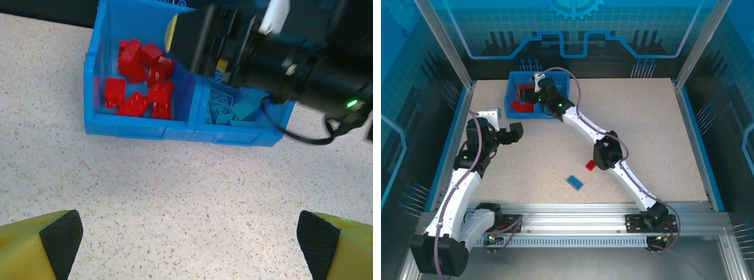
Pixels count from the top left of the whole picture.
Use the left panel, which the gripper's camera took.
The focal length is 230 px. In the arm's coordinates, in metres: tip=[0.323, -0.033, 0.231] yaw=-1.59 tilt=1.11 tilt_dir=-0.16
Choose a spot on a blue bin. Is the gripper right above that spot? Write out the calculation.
Blue bin: pixel (140, 129)
Going straight down, the gripper lands at: (138, 272)
Gap right in the picture ≈ -0.026 m
Gap up in the picture ≈ 0.173 m
Picture right, in the arm's axes = (cos(yaw), sin(yaw)) = (cos(-1.59), sin(-1.59)) = (-0.019, -1.000)
Picture up, in the arm's axes = (-sin(yaw), cos(yaw)) = (1.000, -0.019)
Move = gap right * picture right + gap up * picture up = -0.026 * (-0.019, -1.000) + 0.173 * (1.000, -0.019) = (0.173, 0.023) m
New position = tip + move = (0.323, -0.033) + (0.173, 0.023) = (0.496, -0.010) m
Length of the move = sqrt(0.173^2 + 0.023^2) = 0.175 m
Lined up (within 0.02 m)? 0.175 >= 0.02, so no
